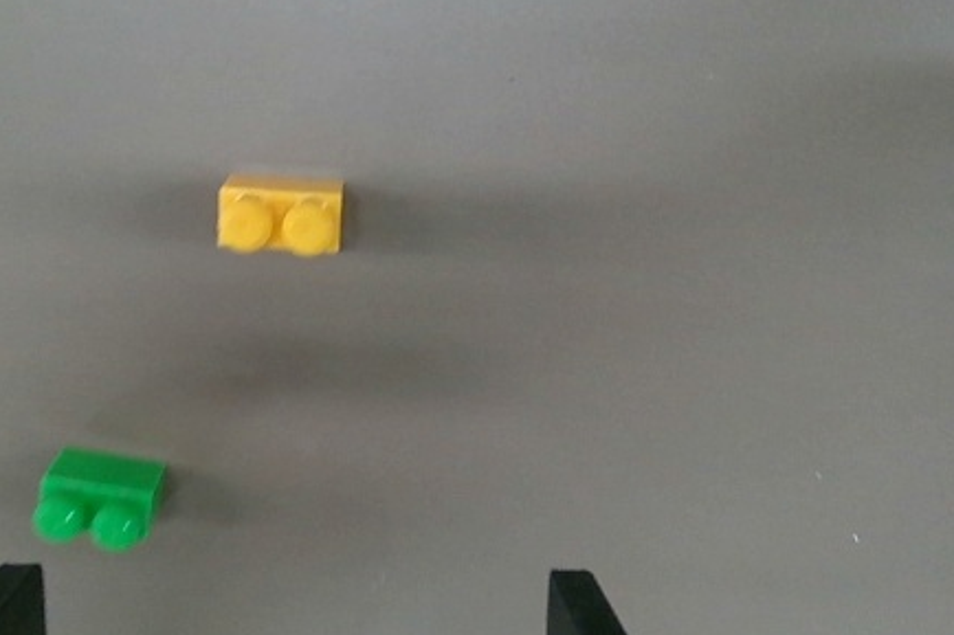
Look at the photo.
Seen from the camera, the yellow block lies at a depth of 0.439 m.
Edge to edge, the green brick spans 0.066 m.
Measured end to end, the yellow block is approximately 0.063 m.
